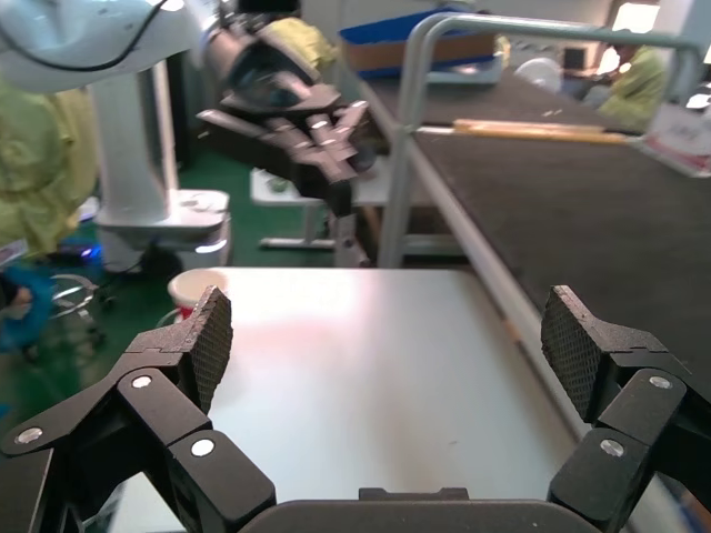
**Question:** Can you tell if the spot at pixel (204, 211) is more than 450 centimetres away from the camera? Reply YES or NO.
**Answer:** NO.

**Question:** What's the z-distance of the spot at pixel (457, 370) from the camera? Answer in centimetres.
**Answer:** ~78.4 centimetres.

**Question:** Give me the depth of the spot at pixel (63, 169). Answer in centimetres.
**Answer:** ~147.3 centimetres.

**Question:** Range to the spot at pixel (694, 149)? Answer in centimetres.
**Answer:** ~102.6 centimetres.

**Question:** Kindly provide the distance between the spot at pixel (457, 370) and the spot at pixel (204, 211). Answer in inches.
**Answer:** ~74.7 inches.

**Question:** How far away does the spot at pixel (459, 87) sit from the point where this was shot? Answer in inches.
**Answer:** ~66.4 inches.

